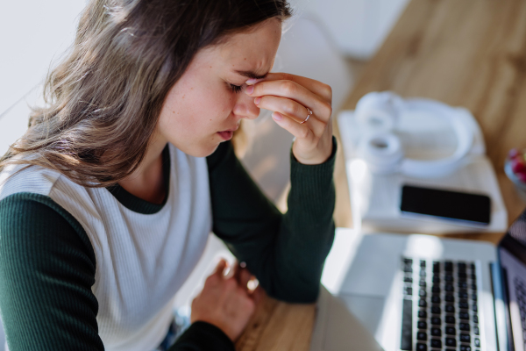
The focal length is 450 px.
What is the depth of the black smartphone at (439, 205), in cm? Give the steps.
Edges: (401, 199), (490, 211)
Actual span across the line of sight ≈ 20.8 cm
Span in the image = sqrt((490 - 401)^2 + (211 - 199)^2) = 90 px
Distance = focal length * actual span / span in the image = 450 * 20.8 / 90 = 104.0 cm
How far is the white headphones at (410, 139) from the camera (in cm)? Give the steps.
Edges: (357, 127), (480, 136)
Actual span across the line of sight ≈ 31.9 cm
Span in the image = sqrt((480 - 357)^2 + (136 - 127)^2) = 123 px
Distance = focal length * actual span / span in the image = 450 * 31.9 / 123 = 116.7 cm
